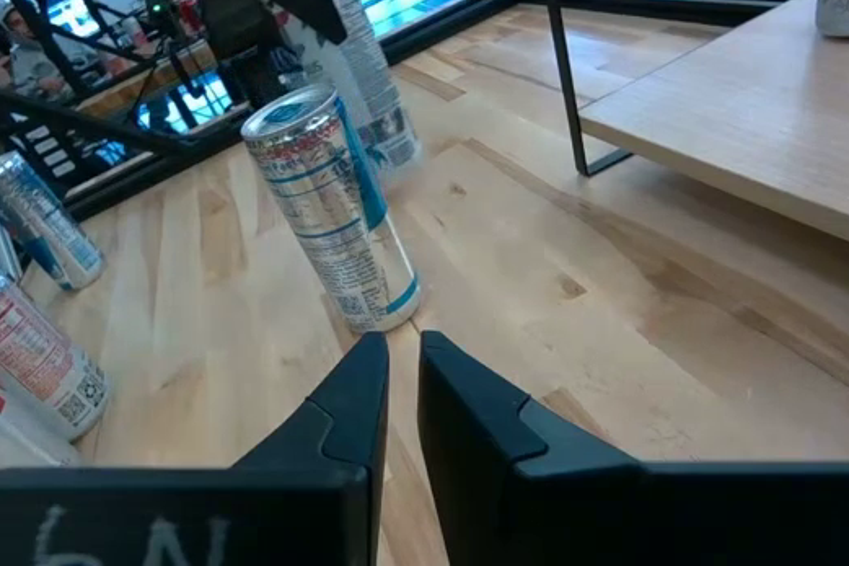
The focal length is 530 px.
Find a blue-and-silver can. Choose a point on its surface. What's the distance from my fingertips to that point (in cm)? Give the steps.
Where the fingertips would meet: at (410, 361), depth: about 10.9 cm
Blue-and-silver can: at (5, 183), depth: about 47.5 cm
Ahead = object depth - fingertip depth = 47.5 - 10.9 = 36.6 cm
Right of the fingertips: about -32.9 cm
Down from the fingertips: about -9.8 cm
Total distance = sqrt(ahead^2 + right^2 + down^2) = sqrt(36.6^2 + (-32.9)^2 + (-9.8)^2) = 50.2 cm
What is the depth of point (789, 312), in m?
0.22
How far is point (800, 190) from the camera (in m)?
0.21
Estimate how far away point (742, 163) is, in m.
0.24
